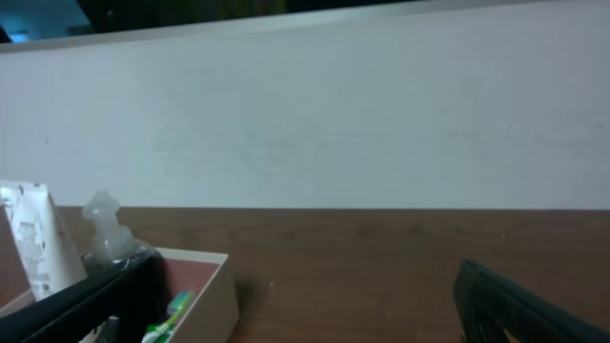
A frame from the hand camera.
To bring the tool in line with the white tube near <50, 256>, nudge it left.
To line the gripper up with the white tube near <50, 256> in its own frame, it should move 9.4 inches left and 4.8 inches down.
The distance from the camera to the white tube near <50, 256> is 11.3 inches.
